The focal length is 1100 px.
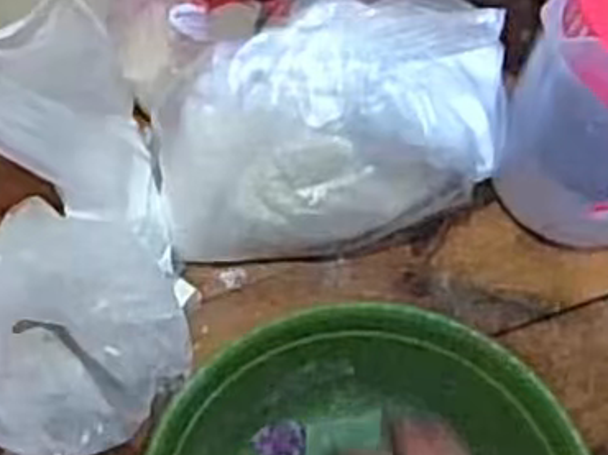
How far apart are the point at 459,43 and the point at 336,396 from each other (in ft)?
0.731

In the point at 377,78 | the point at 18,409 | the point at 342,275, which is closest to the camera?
the point at 18,409

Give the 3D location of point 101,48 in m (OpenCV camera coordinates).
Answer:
(-0.117, -0.103, 0.635)

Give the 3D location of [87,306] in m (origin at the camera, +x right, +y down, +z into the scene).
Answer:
(-0.112, 0.041, 0.561)

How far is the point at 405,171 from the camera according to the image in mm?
661

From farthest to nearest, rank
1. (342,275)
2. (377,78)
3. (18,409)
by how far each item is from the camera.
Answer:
(342,275), (377,78), (18,409)

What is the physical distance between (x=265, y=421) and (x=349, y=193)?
0.145 meters

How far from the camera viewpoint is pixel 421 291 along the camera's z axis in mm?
720

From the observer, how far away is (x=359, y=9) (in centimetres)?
63.3

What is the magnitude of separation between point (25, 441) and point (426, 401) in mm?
247

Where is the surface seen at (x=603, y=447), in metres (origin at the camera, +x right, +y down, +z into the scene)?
(0.181, 0.135, 0.690)

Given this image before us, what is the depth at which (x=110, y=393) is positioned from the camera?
1.901 feet

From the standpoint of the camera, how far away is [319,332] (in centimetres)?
61.3

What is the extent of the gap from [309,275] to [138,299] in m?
0.175

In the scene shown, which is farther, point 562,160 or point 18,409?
point 562,160

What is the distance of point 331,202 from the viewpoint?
2.187 ft

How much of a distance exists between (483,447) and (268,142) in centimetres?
22.2

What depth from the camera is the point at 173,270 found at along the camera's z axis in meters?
0.697

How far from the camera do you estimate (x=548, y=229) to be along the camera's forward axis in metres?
0.718

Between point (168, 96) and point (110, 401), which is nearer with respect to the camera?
point (110, 401)

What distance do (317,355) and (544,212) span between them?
0.168 m

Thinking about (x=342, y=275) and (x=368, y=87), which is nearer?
(x=368, y=87)

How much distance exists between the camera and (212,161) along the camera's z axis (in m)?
0.639
